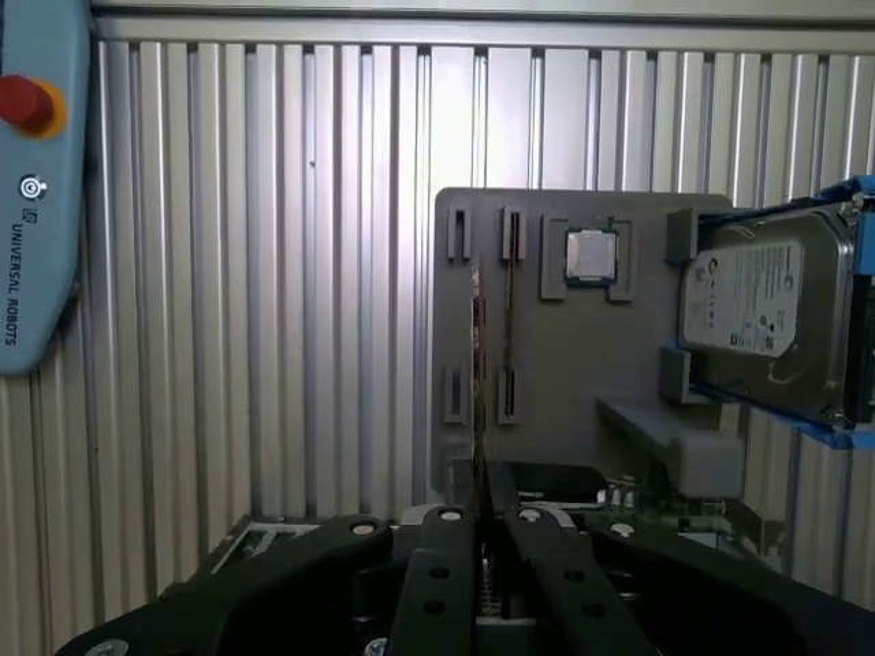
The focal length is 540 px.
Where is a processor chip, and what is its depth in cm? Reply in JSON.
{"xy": [591, 249], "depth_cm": 35.8}
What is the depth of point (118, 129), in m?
0.369
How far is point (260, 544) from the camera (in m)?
0.362
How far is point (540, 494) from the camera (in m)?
0.311
